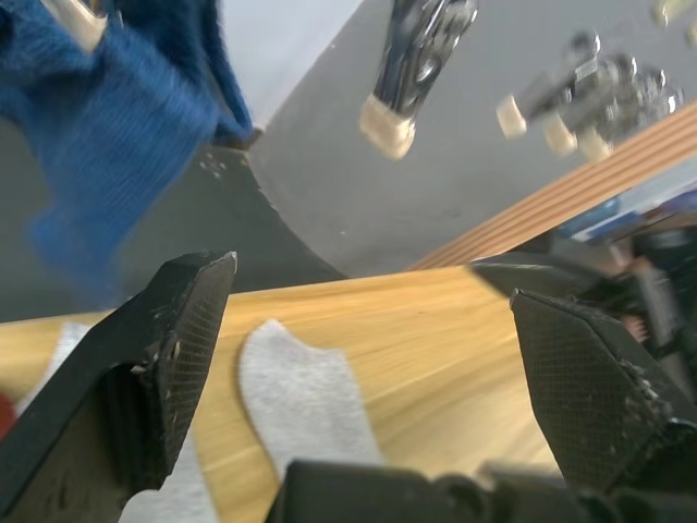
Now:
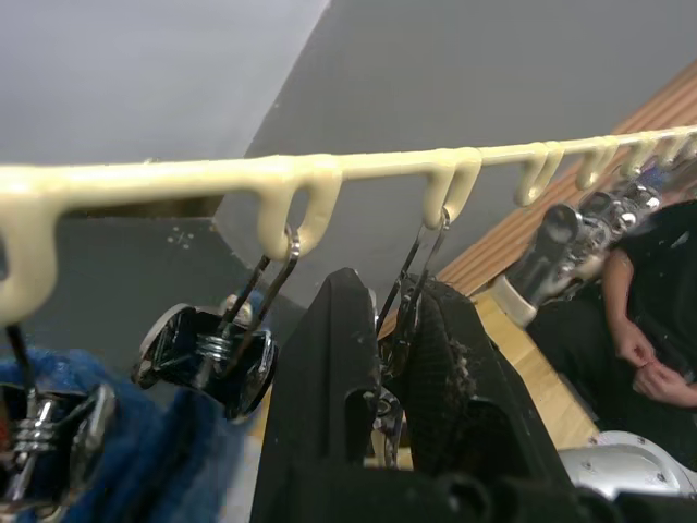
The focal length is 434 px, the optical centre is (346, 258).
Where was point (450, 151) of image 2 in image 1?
moved
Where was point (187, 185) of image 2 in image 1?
moved
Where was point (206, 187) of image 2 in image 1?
moved
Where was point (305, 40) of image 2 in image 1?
out of view
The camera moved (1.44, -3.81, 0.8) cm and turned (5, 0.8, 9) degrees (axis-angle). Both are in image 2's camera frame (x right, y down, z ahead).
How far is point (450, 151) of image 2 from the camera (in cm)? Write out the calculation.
Same point in image 1: it moved, so can't triangulate
Depth ≈ 9.8 cm
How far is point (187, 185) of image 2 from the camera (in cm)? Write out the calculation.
Same point in image 1: it moved, so can't triangulate
Depth ≈ 6.5 cm
